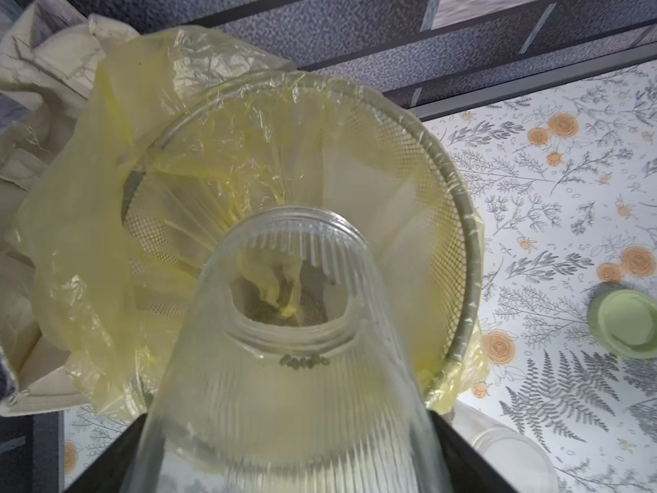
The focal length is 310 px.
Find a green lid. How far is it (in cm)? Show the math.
Position in the image: (629, 322)
Edge pixels: (630, 289), (630, 357)
Apparent span = 357 - 289 = 68 px
True span: about 7.9 cm
Distance from the camera = focal length * true span / apparent span = 310 * 7.9 / 68 = 36.0 cm
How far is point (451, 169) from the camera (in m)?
0.183
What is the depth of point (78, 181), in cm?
14.8
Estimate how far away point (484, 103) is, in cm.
49.8
